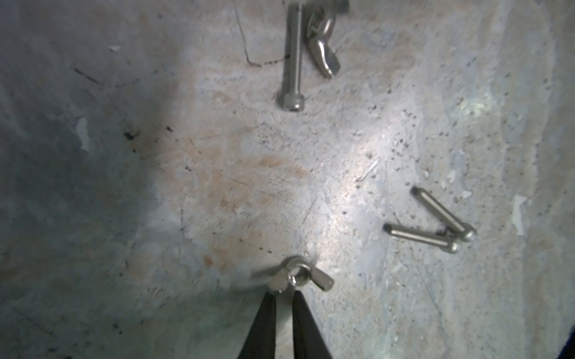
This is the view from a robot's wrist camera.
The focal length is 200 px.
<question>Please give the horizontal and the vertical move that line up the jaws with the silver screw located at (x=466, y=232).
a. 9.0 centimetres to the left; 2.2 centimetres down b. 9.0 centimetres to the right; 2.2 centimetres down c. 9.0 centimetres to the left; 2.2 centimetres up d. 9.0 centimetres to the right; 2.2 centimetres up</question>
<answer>d</answer>
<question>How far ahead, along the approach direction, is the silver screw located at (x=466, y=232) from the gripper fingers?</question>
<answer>1.6 centimetres.</answer>
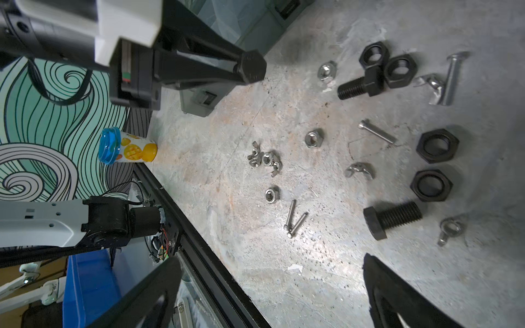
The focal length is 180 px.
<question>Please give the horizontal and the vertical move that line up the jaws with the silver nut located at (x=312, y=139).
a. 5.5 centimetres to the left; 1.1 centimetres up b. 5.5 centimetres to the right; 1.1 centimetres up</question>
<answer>b</answer>
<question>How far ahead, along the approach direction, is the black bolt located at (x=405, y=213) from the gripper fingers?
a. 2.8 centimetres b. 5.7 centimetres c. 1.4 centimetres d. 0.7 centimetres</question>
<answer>b</answer>
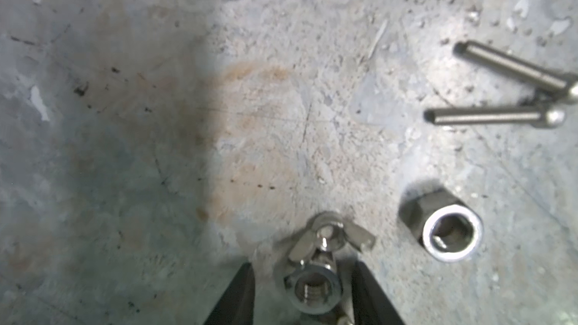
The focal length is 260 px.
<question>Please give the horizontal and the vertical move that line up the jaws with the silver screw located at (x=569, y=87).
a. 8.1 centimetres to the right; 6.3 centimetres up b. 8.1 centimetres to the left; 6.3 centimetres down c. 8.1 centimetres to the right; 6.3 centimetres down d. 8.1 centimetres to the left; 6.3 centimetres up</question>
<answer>a</answer>
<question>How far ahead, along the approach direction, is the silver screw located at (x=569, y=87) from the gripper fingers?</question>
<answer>1.2 centimetres.</answer>
